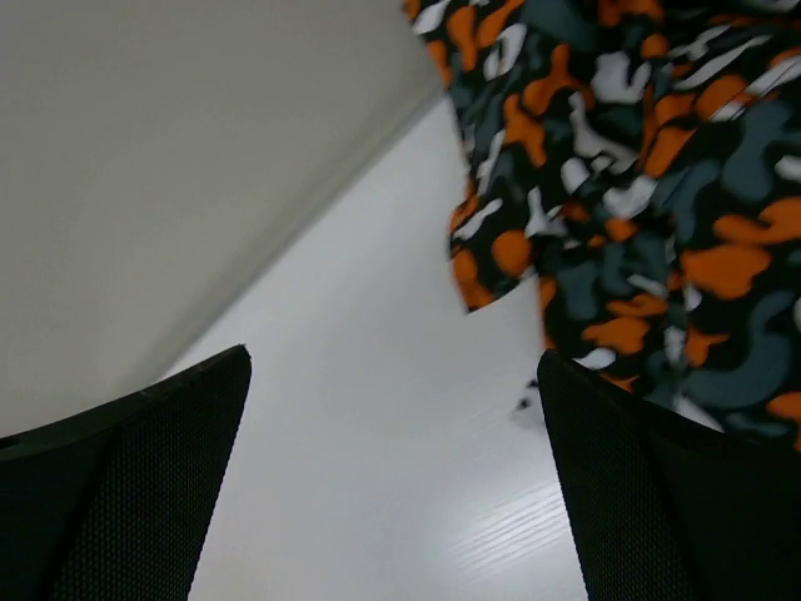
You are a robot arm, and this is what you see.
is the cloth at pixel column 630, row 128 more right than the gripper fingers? yes
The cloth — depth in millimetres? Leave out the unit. 287
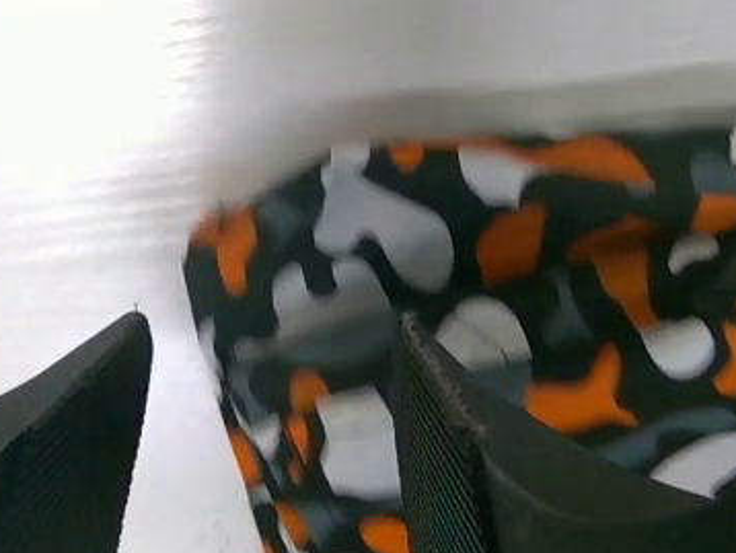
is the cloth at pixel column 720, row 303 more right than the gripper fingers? yes
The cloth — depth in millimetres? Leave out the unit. 180
